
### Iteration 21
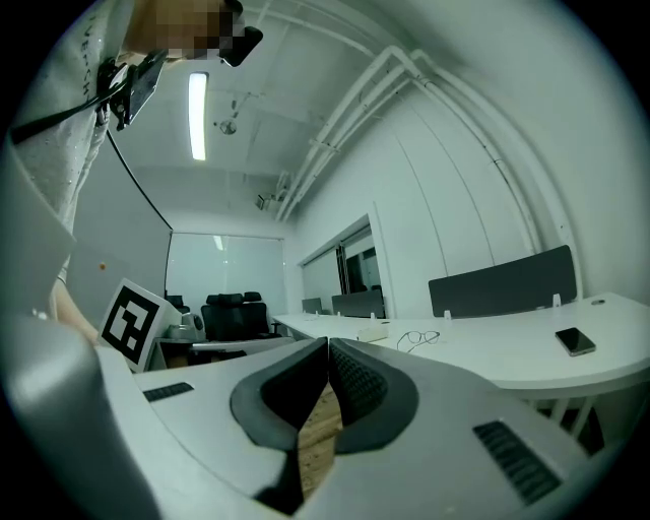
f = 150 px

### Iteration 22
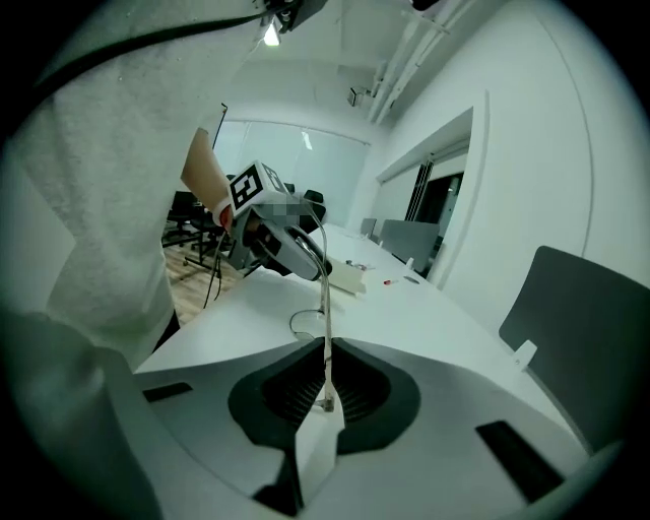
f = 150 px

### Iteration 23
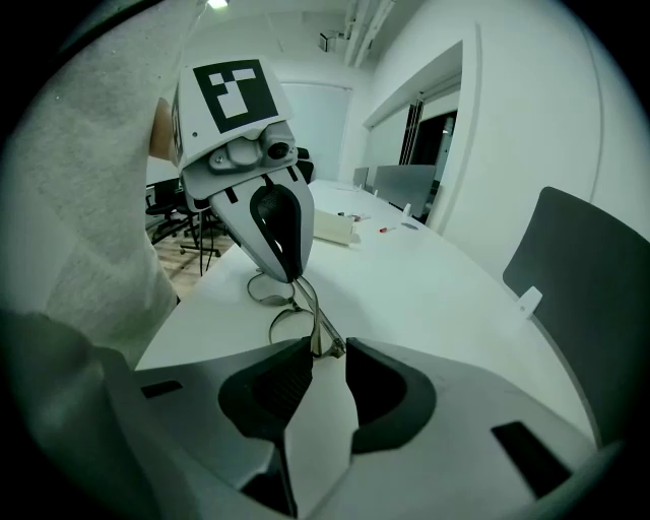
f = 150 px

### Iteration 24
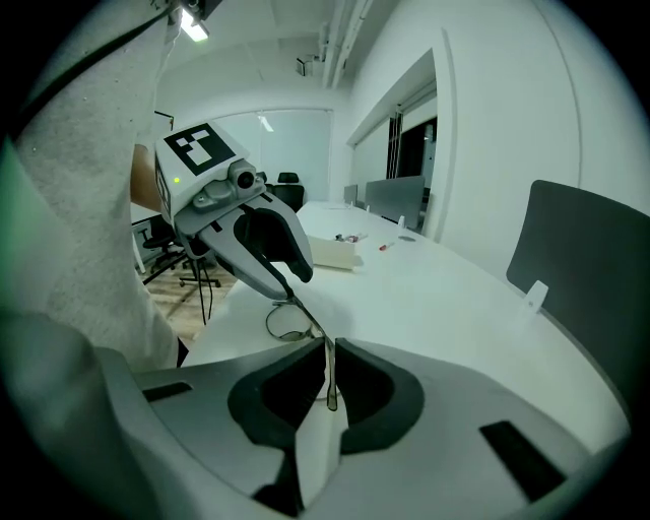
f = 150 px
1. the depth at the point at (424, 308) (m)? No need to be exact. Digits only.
0.2
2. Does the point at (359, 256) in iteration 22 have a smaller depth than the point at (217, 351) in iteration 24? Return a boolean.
False
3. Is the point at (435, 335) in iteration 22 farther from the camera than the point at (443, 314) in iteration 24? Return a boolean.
True
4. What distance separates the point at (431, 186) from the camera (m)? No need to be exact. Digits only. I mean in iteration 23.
0.5
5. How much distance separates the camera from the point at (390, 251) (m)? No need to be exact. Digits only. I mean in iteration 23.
0.3
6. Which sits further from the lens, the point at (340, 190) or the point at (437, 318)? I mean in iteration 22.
point at (340, 190)
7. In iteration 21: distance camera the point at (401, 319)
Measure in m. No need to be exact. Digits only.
1.2
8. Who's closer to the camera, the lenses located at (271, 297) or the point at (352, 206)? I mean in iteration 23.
lenses located at (271, 297)
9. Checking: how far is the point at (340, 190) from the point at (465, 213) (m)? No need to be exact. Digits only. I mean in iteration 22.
2.3
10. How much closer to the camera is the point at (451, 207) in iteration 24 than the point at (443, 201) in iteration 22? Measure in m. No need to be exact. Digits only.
0.5
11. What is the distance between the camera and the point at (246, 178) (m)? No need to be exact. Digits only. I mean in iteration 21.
3.1
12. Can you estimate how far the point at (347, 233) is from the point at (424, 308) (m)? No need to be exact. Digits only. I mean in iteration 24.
0.4
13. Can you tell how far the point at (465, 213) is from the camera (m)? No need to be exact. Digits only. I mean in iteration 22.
0.5
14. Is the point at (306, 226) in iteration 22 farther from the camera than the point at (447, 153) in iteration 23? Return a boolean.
True
